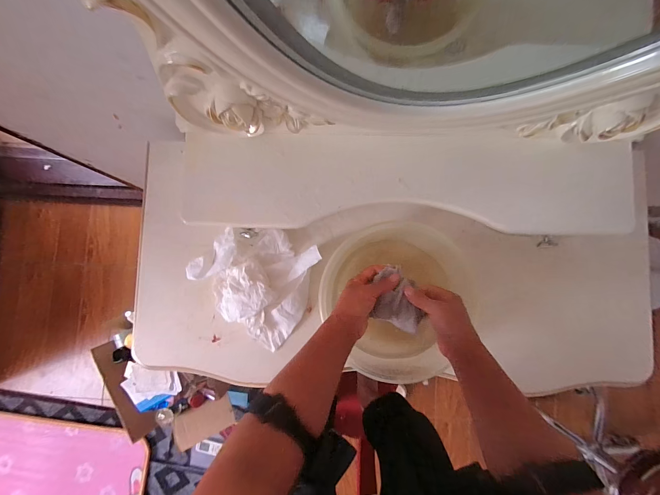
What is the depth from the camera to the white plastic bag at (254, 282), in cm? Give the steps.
Opposite edges: (189, 262), (293, 332)
Actual span across the view ≈ 22.6 cm
Apparent span = √((293 - 189)² + (332 - 262)²) = 125 px
Focal length ≈ 280 px
Depth = focal length × actual span / apparent span = 280 × 22.6 / 125 = 50.6 cm
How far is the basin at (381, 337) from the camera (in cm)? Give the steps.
Opposite edges: (396, 222), (396, 383)
Actual span across the view ≈ 27.6 cm
Apparent span = 383 - 222 = 161 px
Depth = focal length × actual span / apparent span = 280 × 27.6 / 161 = 48.0 cm
